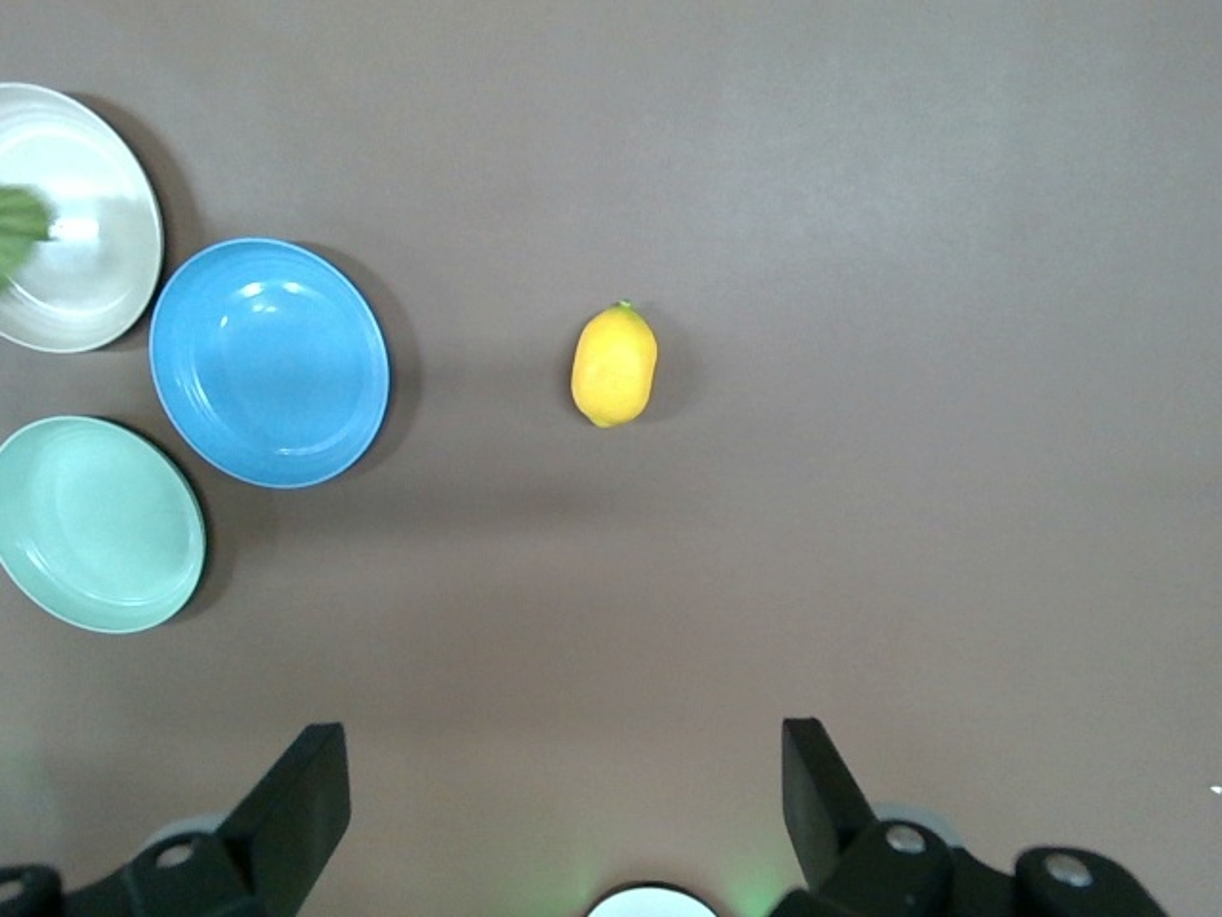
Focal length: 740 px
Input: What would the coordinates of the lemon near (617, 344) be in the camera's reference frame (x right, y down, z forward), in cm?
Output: (0.1, -8.2, 51.9)
